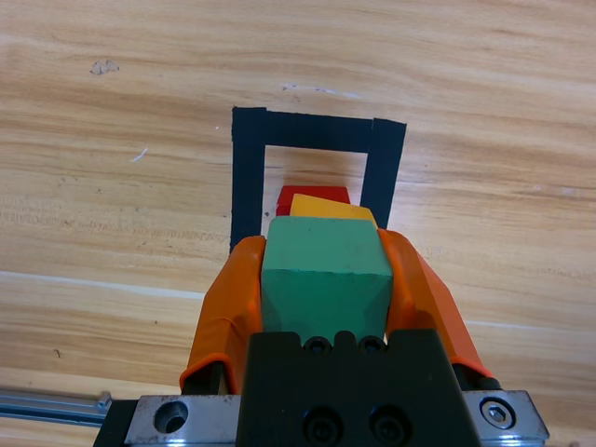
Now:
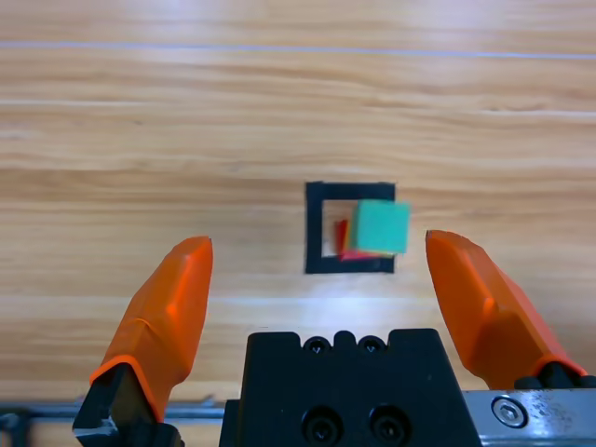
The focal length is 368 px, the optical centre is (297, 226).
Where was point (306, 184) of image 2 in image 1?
[233, 112]
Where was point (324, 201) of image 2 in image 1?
[267, 147]
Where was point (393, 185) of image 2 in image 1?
[403, 128]
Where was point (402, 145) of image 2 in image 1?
[434, 42]
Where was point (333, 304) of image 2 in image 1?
hidden
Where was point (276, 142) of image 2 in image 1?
[175, 20]
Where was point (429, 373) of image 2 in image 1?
on the gripper
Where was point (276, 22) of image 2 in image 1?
out of view
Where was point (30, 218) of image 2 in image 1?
out of view
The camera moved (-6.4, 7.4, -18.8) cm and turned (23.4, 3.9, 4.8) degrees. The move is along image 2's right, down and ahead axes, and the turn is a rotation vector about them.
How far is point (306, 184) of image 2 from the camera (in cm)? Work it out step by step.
Same point in image 1: (233, 112)
Lens distortion: small
Without the rotation = (233, 112) rotated by (-23.4, -3.9, -4.8) degrees = (207, 272)
Parallax in x = 207 - 306 = -99 px
Pixels from centre = 207 - 297 = -90 px
Depth = (focal length * move right - pixels from centre * move ahead) / parallax = (368 * (-6.4) - (-90) * (-18.8)) / (-99) = (-2355.2 - 1692) / (-99) = -4047.2 / (-99) = 40.9 cm
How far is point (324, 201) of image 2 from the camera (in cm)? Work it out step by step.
Same point in image 1: (267, 147)
Lens distortion: small
Without the rotation = (267, 147) rotated by (-23.4, -3.9, -4.8) degrees = (241, 303)
Parallax in y = 303 - 201 = 102 px
Pixels from centre = 303 - 226 = 77 px
Depth = (focal length * move down - pixels from centre * move ahead) / parallax = (368 * 7.4 - 77 * (-18.8)) / 102 = (2723.2 - (-1447.6)) / 102 = 4170.8 / 102 = 40.9 cm
